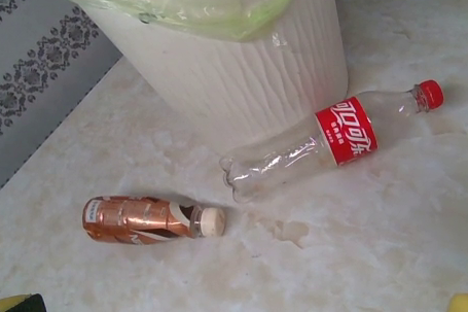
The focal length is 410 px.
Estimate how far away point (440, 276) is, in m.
0.347
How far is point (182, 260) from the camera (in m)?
0.460
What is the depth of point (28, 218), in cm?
61.1
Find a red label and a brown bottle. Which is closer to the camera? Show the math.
Red label: at (345, 124), depth ~ 40.7 cm
Brown bottle: at (114, 219), depth ~ 45.6 cm
Compare the depths: 40.7 < 45.6
Closer: red label
